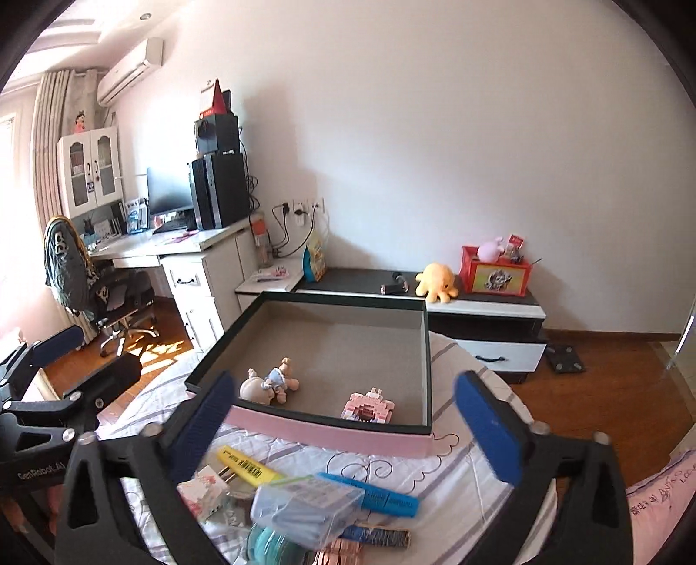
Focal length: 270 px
Seen from the camera, which is farther off, the spot at 497,406 or the spot at 353,330? -> The spot at 353,330 is deeper.
closer one? the spot at 278,315 / the spot at 473,411 -> That would be the spot at 473,411.
What is the distance between the spot at 331,267 and the spot at 278,315, measured point to point, in centimeters? -> I get 104.3 centimetres.
At what distance from the camera does the spot at 270,268 appear, in centimeters? -> Roughly 137.2 centimetres.
Depth estimate for the spot at 331,267, please. In centimeters, please. -> Close to 149.3 centimetres.
need distance the spot at 353,330 to the spot at 270,268
In centimeters, please. -> Close to 103.8 centimetres.
Please report the distance between the lens and the spot at 241,171. In centimeters, please. -> Its depth is about 122.9 centimetres.
